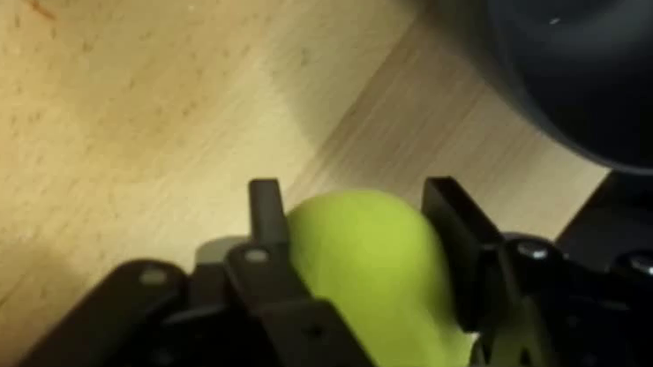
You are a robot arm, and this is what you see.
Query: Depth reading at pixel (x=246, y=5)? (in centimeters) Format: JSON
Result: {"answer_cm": 21.3}
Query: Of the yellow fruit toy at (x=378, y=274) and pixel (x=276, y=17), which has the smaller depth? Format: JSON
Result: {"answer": "yellow fruit toy at (x=378, y=274)"}
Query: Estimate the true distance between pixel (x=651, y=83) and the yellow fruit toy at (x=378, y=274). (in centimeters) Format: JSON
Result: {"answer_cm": 17.4}
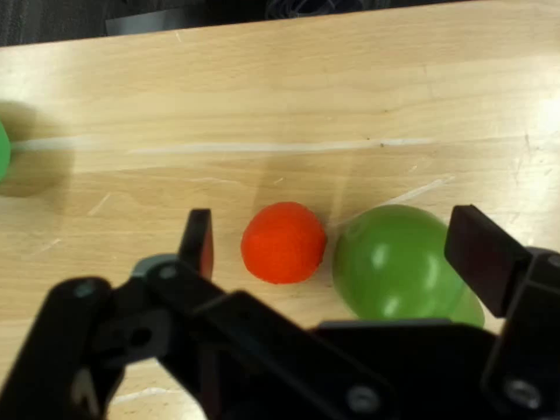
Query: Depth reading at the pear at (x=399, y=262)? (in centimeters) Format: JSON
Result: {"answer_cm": 19.8}
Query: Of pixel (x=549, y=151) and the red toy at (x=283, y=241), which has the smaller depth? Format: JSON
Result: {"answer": "red toy at (x=283, y=241)"}
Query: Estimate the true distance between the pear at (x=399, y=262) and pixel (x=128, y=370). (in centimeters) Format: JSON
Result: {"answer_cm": 18.2}
